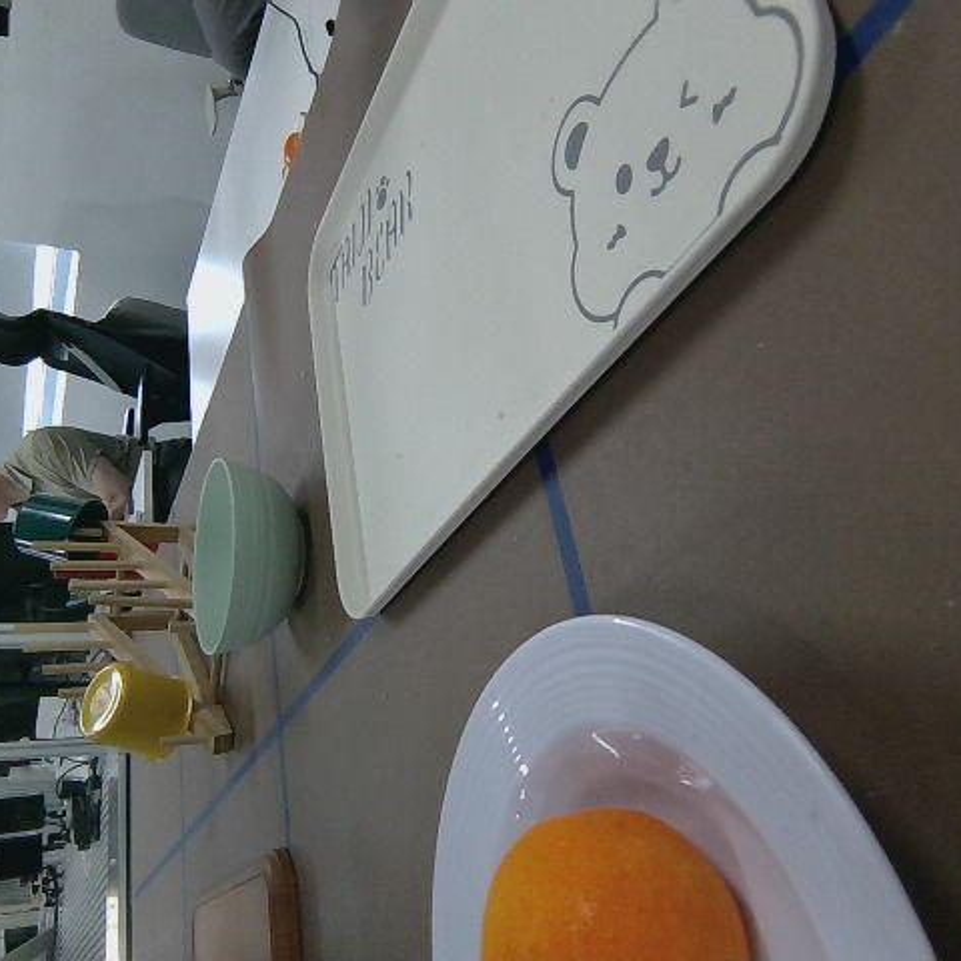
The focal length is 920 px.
A grasp on the yellow cup requires a jaw opening of about 6.6 centimeters.
The longest visible dimension of the yellow cup is 9.3 centimeters.
Seen from the camera, the orange at (599, 885) lies at a depth of 22.9 centimeters.
Relative to the camera, the yellow cup sits at a depth of 77.8 centimeters.
A string stretched from the yellow cup at (133, 709) to the orange at (599, 885) would measure 64.0 centimeters.
